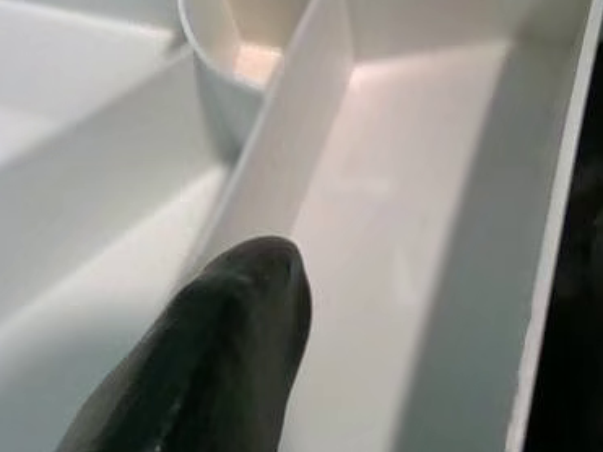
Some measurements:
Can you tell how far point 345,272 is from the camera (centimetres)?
15.3 centimetres

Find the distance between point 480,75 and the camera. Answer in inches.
6.7 inches

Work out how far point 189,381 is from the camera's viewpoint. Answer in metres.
0.067 metres

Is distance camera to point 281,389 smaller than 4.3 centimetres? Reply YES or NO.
NO

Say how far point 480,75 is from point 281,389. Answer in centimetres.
11.3 centimetres

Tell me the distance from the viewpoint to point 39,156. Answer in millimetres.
160 millimetres

